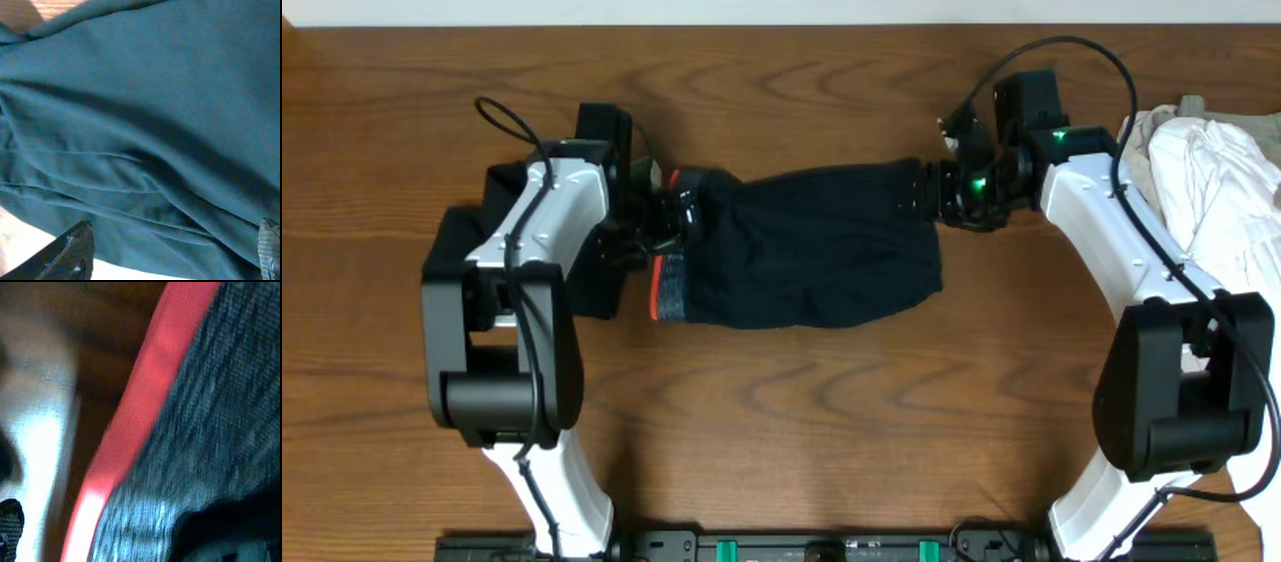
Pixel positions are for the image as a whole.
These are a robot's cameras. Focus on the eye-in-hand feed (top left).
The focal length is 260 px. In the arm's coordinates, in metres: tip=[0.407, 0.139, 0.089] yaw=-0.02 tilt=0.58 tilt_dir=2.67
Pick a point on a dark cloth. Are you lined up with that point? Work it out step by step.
Dark cloth: at (159, 113)
Spot straight below the gripper: (246, 175)
Error right in the picture ≈ -0.067 m
Error up in the picture ≈ 0.039 m
Picture right, in the arm's axes = (cos(yaw), sin(yaw)) = (cos(-0.02), sin(-0.02)) = (1.000, -0.020)
Picture up, in the arm's axes = (-sin(yaw), cos(yaw)) = (0.020, 1.000)
Move = error right · picture right + error up · picture up = -0.067 · (1.000, -0.020) + 0.039 · (0.020, 1.000) = (-0.066, 0.040) m
New position = tip + move = (0.407, 0.139) + (-0.066, 0.040) = (0.341, 0.179) m
Distance to move = √((-0.066)² + 0.040²) = 0.077 m
Lined up (within 0.02 m)? 0.077 ≥ 0.02, so no
